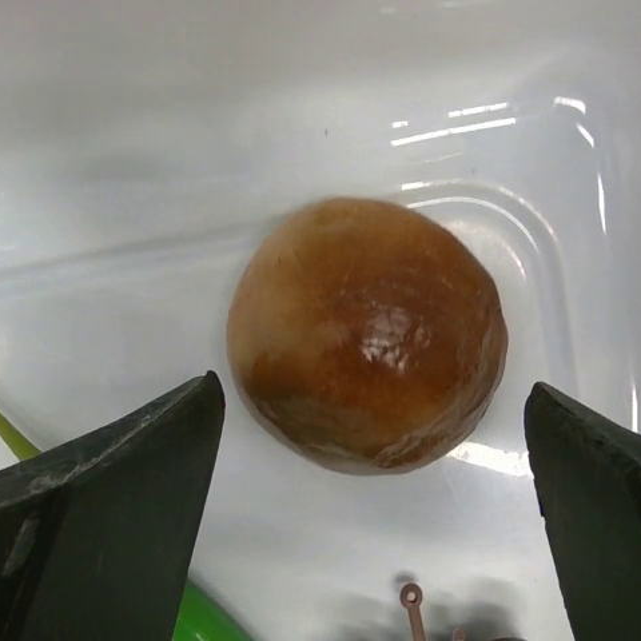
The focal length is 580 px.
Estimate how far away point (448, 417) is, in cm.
13.1
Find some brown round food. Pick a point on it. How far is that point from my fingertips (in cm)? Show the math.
Where the fingertips would meet: at (370, 399), depth ≈ 14.9 cm
Brown round food: at (366, 327), depth ≈ 12.4 cm
Forward = object depth - fingertip depth = 12.4 - 14.9 = -2.5 cm
Right of the fingertips ≈ -0.1 cm
Down from the fingertips ≈ -1.8 cm
Straight-line distance = √(forward² + right² + down²) = √((-2.5)² + (-0.1)² + (-1.8)²) = 3.1 cm
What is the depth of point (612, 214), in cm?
16.4
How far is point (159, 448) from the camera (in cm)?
11.0
